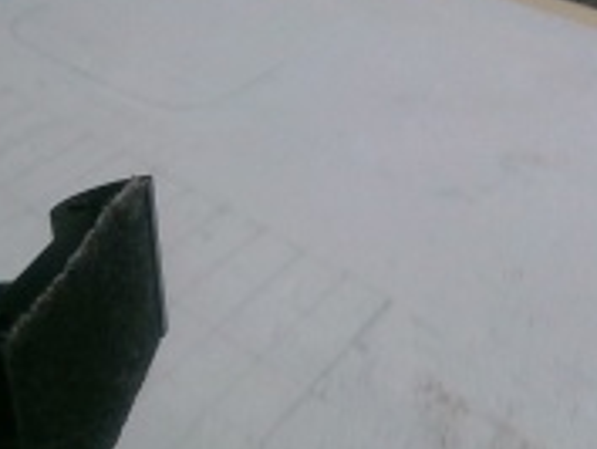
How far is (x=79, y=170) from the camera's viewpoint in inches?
12.24

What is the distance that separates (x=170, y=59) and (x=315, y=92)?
8.0 cm

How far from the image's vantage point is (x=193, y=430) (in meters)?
0.221

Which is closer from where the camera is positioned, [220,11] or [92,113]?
[92,113]

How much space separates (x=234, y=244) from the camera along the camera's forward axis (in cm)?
28.0

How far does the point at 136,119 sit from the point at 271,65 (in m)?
0.080

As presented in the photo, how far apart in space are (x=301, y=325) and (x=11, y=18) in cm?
26.9

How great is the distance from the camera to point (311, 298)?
10.24 inches

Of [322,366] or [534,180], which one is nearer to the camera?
[322,366]

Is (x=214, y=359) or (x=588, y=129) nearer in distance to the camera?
(x=214, y=359)

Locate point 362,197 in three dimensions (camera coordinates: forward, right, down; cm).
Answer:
(30.2, 2.7, -1.1)

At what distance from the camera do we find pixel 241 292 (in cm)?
26.1

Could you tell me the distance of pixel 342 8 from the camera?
0.435 meters

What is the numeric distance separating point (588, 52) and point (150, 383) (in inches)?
12.18

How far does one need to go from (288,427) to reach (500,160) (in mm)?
164

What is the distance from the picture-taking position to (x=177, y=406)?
226 mm

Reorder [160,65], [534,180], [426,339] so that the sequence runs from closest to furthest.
1. [426,339]
2. [534,180]
3. [160,65]

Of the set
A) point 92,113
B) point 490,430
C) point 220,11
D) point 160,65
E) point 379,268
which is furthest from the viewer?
point 220,11

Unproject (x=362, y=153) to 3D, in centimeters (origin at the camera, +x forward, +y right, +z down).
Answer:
(32.4, 2.9, -3.2)

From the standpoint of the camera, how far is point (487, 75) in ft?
1.242

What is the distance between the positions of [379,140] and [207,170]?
7.9cm

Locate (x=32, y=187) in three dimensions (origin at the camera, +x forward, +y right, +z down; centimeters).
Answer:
(30.2, -10.6, -1.5)

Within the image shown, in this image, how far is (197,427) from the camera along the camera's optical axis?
0.221 metres
